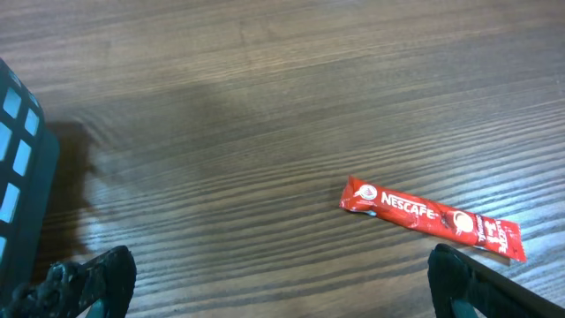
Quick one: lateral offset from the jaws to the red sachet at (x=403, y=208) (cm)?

10.2 cm right

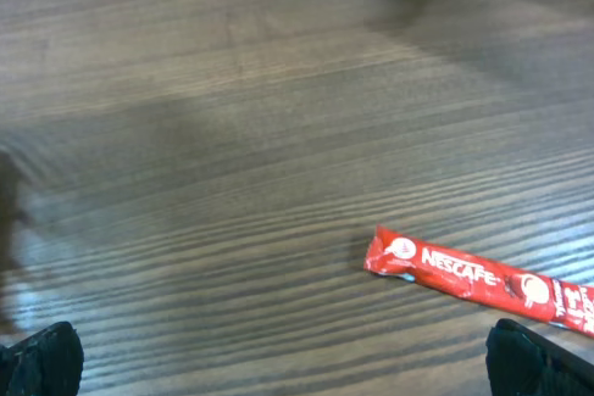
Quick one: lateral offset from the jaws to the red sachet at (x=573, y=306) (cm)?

17.6 cm right

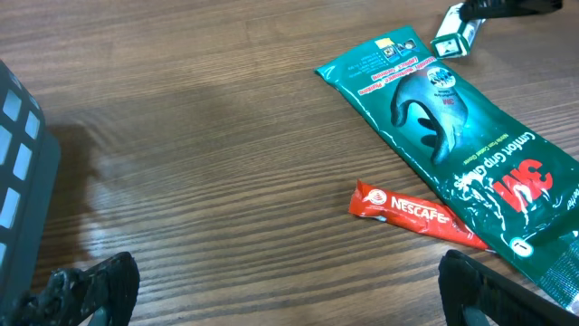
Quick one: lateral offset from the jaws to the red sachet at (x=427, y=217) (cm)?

11.5 cm right

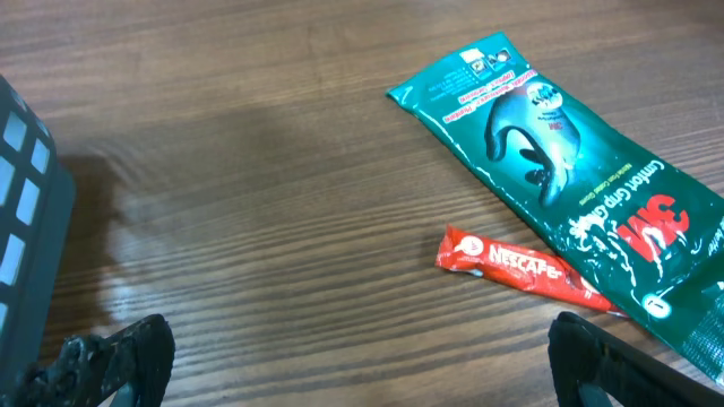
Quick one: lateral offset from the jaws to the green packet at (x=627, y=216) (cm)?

19.1 cm right

